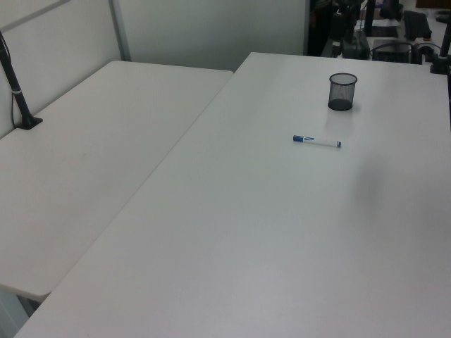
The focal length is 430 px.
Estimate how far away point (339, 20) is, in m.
0.960
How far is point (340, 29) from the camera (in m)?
0.969
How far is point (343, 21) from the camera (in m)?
0.957
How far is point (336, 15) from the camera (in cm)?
96.1
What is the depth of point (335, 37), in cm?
98.3
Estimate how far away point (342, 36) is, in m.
0.985
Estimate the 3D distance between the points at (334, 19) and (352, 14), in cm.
5.7
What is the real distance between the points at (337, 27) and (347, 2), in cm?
5.6
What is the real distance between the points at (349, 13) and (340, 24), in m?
0.051
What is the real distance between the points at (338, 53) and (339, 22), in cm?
8.2
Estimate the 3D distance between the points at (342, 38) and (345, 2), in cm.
7.7
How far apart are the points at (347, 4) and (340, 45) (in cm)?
9.2
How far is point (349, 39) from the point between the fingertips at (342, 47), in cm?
4.4
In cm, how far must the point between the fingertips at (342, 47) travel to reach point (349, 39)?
4.4
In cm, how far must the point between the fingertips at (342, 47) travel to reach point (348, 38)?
4.4
